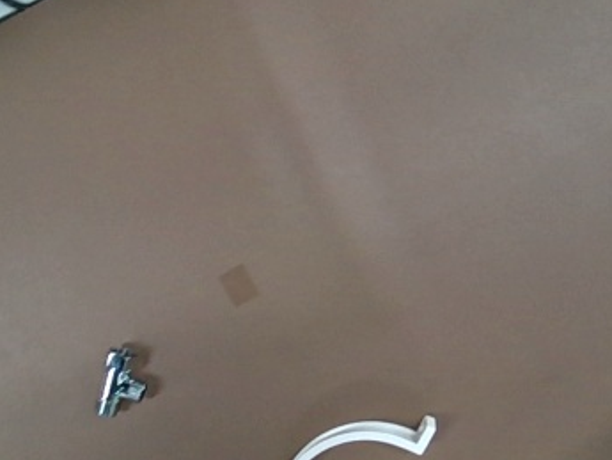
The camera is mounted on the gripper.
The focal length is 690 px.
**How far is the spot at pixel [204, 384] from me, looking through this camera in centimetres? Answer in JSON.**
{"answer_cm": 57.2}

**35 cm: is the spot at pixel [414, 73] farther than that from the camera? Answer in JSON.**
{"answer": true}

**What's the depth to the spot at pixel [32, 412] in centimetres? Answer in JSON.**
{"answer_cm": 58.6}

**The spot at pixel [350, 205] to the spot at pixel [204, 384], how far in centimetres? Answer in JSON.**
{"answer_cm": 19.3}

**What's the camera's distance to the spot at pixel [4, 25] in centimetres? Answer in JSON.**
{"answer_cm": 58.0}

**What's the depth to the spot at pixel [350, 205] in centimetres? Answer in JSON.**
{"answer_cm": 55.9}

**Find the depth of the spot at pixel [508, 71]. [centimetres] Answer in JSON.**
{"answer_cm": 54.6}

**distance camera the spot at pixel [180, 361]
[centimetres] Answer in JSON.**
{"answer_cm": 57.3}

